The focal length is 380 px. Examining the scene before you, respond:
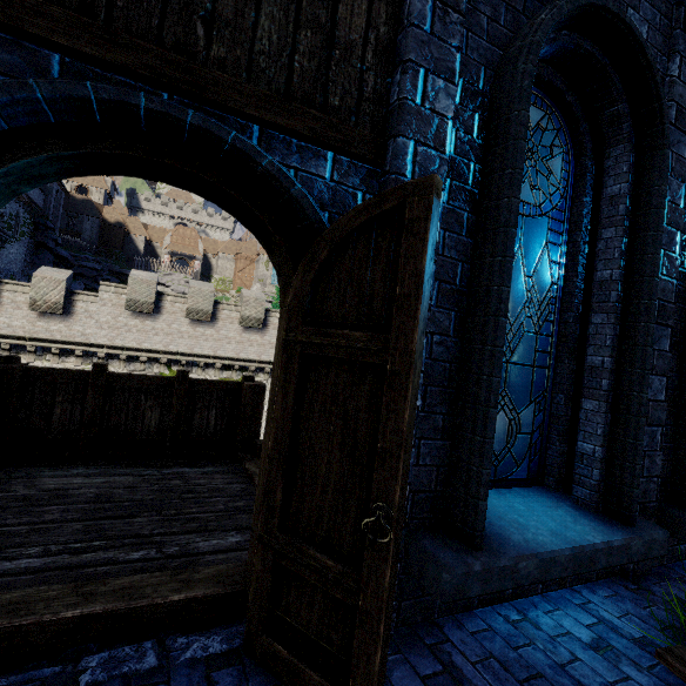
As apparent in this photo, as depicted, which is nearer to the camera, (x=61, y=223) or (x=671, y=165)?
(x=671, y=165)

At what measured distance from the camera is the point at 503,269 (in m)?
2.50

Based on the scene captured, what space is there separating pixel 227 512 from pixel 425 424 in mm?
2419

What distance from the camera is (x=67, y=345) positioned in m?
18.7

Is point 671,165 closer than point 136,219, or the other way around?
point 671,165

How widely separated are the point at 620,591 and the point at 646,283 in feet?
8.80

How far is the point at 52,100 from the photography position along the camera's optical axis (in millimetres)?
1601

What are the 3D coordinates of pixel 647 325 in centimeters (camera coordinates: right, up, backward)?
(259, 15, -328)

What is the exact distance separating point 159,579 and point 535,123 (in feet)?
16.0

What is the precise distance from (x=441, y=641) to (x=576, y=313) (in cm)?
302

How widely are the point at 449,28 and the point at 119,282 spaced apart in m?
58.1

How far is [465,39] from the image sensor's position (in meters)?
2.61

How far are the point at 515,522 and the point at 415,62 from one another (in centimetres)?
332

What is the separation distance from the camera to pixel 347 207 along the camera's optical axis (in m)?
2.37

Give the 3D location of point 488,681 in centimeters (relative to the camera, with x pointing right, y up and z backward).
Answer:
(83, -195, -225)

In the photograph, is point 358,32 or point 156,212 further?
point 156,212

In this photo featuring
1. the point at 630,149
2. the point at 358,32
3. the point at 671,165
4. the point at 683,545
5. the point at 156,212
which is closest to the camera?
the point at 358,32

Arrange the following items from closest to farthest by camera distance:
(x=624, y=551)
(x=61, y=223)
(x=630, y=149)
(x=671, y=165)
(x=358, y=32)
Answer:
1. (x=358, y=32)
2. (x=624, y=551)
3. (x=630, y=149)
4. (x=671, y=165)
5. (x=61, y=223)

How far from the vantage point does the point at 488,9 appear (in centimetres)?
269

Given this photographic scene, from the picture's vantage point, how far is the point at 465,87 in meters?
2.63

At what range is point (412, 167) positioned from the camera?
238 centimetres

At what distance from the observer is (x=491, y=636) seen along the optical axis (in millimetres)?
2626

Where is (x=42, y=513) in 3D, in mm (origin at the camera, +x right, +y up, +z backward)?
(-2676, -1515, -3318)
